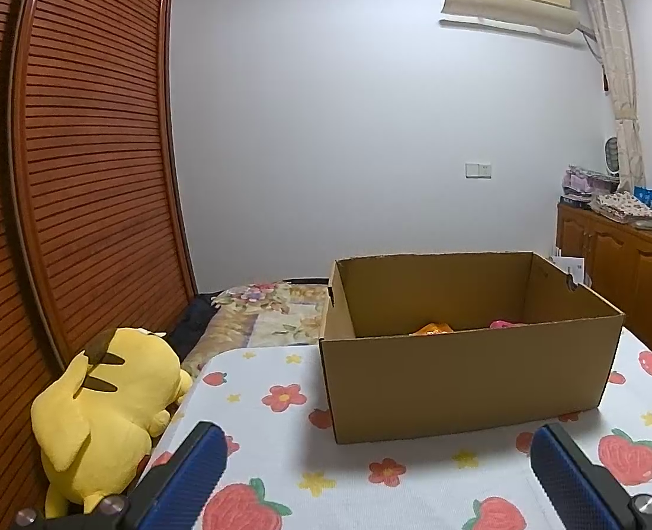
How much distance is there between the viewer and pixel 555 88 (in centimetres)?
184.4

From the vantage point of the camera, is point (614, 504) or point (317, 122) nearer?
point (614, 504)

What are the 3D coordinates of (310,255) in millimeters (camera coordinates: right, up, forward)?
(-98, 63, 2311)

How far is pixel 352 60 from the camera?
193.2cm

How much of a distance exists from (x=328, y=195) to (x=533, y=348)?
6.497 ft

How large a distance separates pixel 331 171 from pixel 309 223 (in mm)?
347

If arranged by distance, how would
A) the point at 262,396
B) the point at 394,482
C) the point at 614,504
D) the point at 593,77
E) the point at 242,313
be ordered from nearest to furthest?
the point at 614,504
the point at 394,482
the point at 262,396
the point at 242,313
the point at 593,77

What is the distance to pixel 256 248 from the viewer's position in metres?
2.317

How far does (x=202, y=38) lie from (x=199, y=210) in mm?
1153

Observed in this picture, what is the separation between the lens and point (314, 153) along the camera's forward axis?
2119 millimetres

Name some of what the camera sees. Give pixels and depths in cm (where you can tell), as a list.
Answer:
- open cardboard box (466,377): 29.7 cm
- slatted wooden wardrobe (57,194)
- pink snack (504,323)
- yellow plush toy (105,413): 54.4 cm
- strawberry-and-flower cloth (383,520): 23.7 cm
- orange snack (434,329)

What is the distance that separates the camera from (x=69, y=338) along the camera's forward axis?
0.650 m

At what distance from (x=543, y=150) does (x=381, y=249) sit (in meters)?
1.274

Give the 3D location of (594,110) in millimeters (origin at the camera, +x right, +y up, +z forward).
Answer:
(1753, 1163, 1839)

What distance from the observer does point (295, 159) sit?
2139 millimetres

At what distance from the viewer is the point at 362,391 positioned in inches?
12.15

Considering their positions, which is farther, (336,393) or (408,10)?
(408,10)

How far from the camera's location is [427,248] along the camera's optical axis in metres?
2.252
